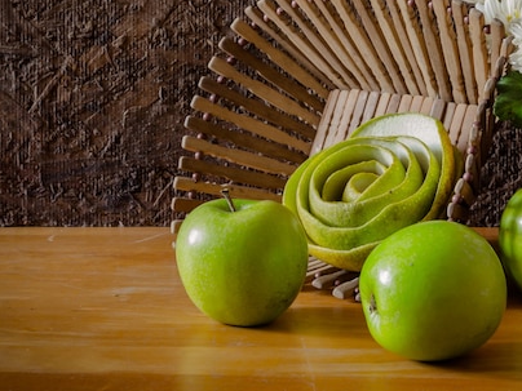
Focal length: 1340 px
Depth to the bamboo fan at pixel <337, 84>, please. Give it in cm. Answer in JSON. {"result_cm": 93.8}
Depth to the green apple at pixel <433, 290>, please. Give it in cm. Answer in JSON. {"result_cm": 67.8}
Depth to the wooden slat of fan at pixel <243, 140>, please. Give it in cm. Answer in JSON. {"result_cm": 92.3}
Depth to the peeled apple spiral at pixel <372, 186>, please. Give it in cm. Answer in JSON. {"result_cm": 80.3}
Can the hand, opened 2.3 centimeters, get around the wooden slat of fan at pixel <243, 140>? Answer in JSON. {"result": true}
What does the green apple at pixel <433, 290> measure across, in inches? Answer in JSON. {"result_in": 2.9}
